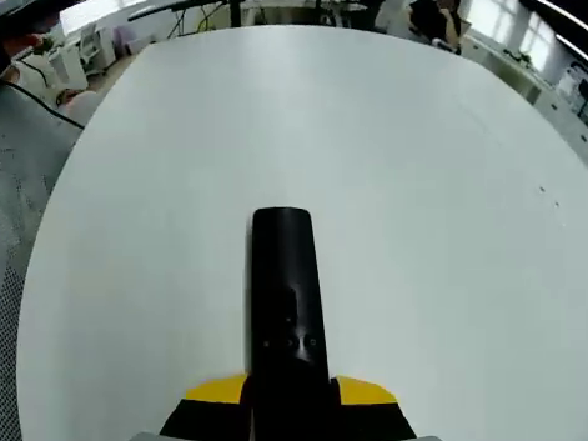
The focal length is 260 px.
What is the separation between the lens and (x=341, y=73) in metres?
0.36

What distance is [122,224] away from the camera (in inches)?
6.78

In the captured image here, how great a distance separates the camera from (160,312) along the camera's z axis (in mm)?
137

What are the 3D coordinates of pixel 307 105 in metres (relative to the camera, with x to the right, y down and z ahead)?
(0.016, -0.131, 0.280)

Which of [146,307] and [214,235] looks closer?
[146,307]

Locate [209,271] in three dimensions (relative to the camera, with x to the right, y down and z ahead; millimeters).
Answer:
(-52, 31, 155)

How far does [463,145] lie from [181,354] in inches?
13.86

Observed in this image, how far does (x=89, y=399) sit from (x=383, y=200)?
0.826ft

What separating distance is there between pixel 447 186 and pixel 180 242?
232mm

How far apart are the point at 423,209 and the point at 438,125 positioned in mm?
168

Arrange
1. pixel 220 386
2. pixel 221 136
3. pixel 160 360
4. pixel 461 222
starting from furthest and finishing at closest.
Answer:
pixel 221 136, pixel 461 222, pixel 160 360, pixel 220 386

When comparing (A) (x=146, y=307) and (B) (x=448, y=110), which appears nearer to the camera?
(A) (x=146, y=307)

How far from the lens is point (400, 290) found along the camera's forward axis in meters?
0.15

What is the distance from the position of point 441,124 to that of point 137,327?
0.38 meters

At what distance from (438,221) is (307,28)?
641mm

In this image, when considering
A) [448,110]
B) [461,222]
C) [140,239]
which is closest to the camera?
[140,239]

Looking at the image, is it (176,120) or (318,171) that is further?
(176,120)

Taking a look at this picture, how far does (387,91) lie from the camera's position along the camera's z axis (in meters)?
0.33

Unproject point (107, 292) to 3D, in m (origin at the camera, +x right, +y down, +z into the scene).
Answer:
(-0.124, 0.045, 0.139)

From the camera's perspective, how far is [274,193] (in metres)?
0.20

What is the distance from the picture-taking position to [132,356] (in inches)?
4.65

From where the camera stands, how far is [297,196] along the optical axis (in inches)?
7.68

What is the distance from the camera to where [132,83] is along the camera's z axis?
0.34 meters
